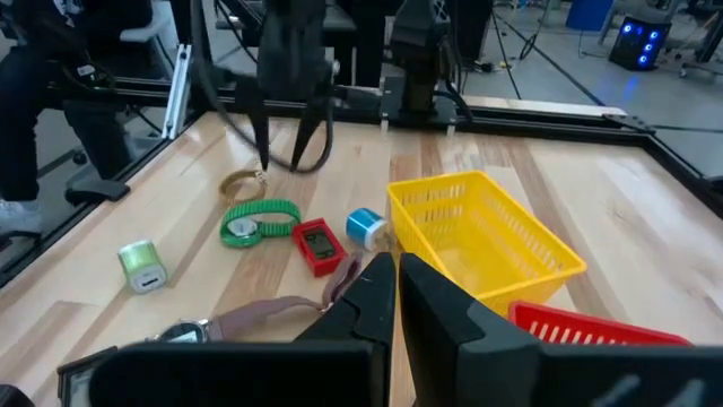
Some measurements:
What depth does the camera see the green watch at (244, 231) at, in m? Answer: 0.368 m
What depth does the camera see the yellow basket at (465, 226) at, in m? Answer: 0.390 m
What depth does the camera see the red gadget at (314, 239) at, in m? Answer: 0.362 m
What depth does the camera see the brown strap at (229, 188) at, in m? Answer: 0.446 m
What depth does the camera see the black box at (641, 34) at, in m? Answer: 3.684 m
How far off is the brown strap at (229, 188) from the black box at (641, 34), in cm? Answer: 472.2 cm
